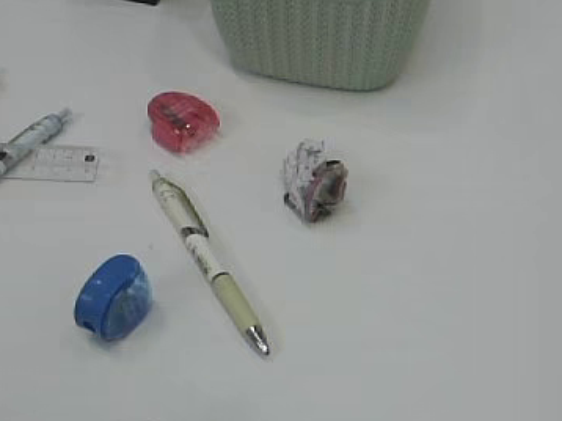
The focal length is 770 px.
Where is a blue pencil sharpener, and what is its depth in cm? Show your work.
Location: (115, 299)
Opposite edges: (86, 328), (144, 271)
Apparent size = sqrt((144 - 86)**2 + (328 - 271)**2) = 81 px
True size ~ 3.9 cm
Distance from the camera = focal length * true size / apparent size = 770 * 3.9 / 81 = 37.1 cm
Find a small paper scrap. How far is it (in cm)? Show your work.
Location: (314, 178)
Opposite edges: (288, 205), (332, 160)
Apparent size = sqrt((332 - 288)**2 + (205 - 160)**2) = 63 px
True size ~ 3.9 cm
Distance from the camera = focal length * true size / apparent size = 770 * 3.9 / 63 = 47.7 cm
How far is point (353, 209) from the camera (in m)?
0.465
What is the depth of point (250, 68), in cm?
53.0
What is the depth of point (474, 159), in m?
0.502
